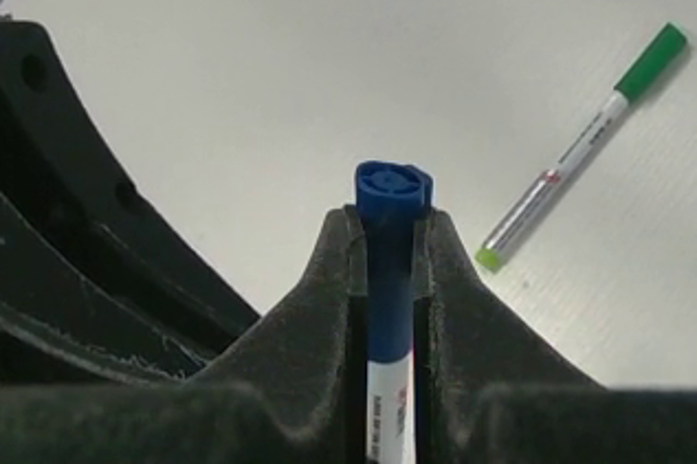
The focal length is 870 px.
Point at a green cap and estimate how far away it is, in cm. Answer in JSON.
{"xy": [671, 42], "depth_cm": 39.5}
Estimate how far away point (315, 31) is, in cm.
49.8
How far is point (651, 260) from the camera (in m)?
0.369
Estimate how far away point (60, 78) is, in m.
0.176
